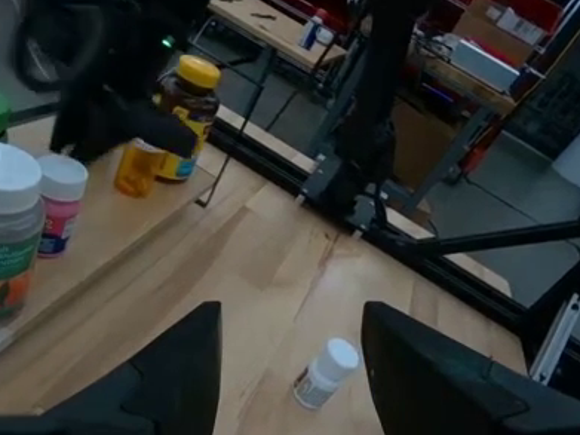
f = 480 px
<question>Suppose a tracker confused the two and placed the pink bottle @ <64, 171> at the yellow cap @ <199, 73>'s location. In the image, is its error toward the right or left?
(a) right
(b) left</question>
<answer>a</answer>
<question>If the pink bottle @ <64, 171> tows the yellow cap @ <199, 73> behind it, which way is the pair heading in the image, right or left?
(a) right
(b) left</question>
<answer>b</answer>
<question>If the image were displayed upside down on a monitor, which of the pink bottle @ <64, 171> or the yellow cap @ <199, 73> would a viewer see further down the screen?
(a) the yellow cap
(b) the pink bottle</question>
<answer>a</answer>
